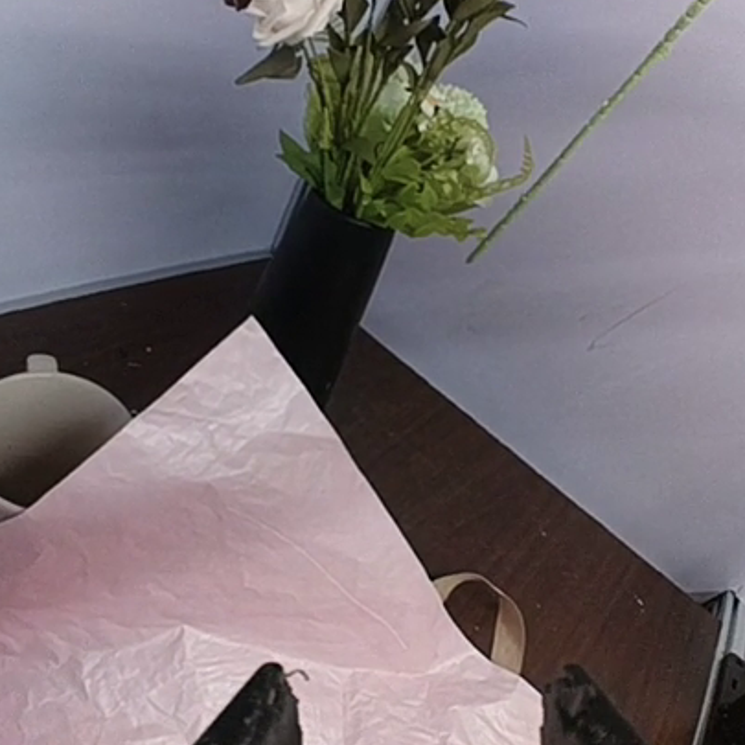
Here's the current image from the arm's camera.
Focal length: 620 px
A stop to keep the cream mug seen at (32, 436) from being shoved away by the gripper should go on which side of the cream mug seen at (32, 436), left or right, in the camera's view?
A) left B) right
A
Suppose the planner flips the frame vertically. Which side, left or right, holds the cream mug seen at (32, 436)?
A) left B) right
A
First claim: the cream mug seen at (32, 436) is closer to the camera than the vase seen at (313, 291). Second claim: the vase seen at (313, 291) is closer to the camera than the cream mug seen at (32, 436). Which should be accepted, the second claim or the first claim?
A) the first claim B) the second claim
A
